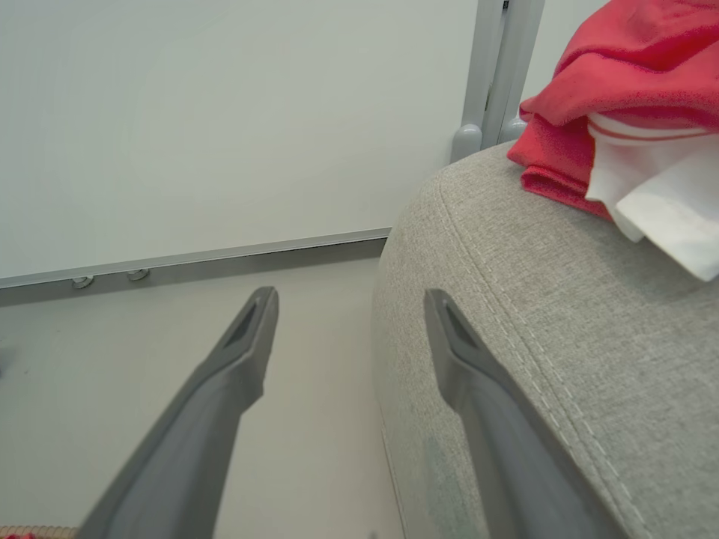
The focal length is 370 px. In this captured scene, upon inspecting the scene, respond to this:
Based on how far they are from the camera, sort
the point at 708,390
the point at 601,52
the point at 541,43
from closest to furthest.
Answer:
the point at 708,390 → the point at 601,52 → the point at 541,43

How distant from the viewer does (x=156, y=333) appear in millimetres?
558

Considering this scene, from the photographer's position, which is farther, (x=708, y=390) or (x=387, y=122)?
(x=387, y=122)

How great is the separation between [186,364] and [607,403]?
1.717ft

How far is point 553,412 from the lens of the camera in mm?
131

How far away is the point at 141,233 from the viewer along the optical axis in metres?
0.54

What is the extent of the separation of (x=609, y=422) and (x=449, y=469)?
7.1 centimetres

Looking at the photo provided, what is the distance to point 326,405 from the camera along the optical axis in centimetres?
46.8

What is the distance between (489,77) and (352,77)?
0.18m

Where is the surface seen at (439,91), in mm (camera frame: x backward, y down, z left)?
(-468, -226, -101)

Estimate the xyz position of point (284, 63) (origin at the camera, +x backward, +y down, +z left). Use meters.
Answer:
(-0.417, -0.240, 0.086)

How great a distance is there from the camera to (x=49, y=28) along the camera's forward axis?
349 millimetres

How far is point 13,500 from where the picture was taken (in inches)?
15.32

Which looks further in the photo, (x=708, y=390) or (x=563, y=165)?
(x=563, y=165)

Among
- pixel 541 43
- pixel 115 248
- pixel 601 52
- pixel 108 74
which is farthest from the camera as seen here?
pixel 115 248

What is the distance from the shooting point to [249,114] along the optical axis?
1.472ft

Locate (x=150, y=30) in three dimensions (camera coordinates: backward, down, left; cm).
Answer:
(-37.0, -25.7, 22.3)

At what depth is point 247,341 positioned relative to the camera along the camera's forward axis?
3.36 inches

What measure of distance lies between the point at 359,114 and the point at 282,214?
18.4cm

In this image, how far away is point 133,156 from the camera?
1.499 ft

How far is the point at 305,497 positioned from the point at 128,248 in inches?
17.47

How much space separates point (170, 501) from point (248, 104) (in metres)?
0.47

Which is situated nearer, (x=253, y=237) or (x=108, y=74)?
(x=108, y=74)
